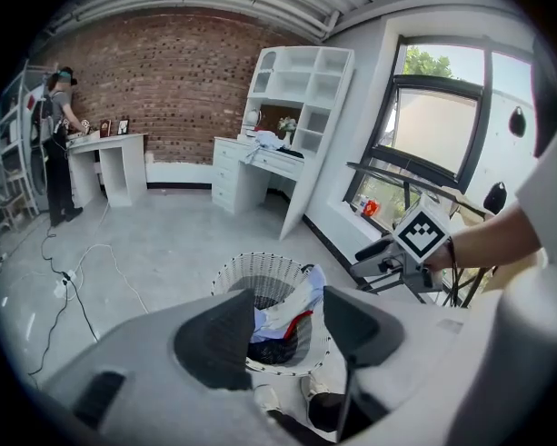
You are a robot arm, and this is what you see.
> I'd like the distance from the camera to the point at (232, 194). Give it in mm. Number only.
1361
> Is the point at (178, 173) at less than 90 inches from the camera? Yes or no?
yes
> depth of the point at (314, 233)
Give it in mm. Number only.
1529
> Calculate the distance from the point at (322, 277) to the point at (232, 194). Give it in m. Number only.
1.211
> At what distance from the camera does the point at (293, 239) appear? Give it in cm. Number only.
136.2
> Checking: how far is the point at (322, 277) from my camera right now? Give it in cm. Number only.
44.0
